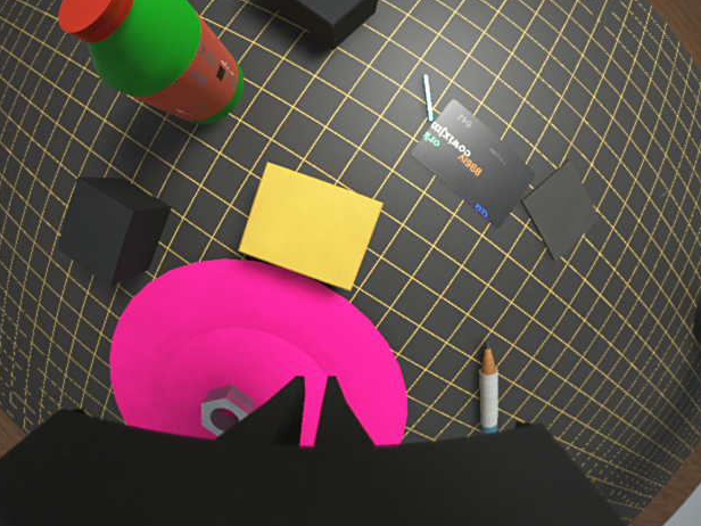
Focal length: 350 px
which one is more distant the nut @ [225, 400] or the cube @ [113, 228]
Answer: The nut
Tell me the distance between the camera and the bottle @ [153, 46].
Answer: About 4.3 in
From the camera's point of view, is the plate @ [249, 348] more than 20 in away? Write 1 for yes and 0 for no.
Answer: 0
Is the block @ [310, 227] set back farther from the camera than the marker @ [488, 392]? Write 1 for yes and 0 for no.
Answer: 0
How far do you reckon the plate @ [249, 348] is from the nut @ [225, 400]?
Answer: About 1.7 in
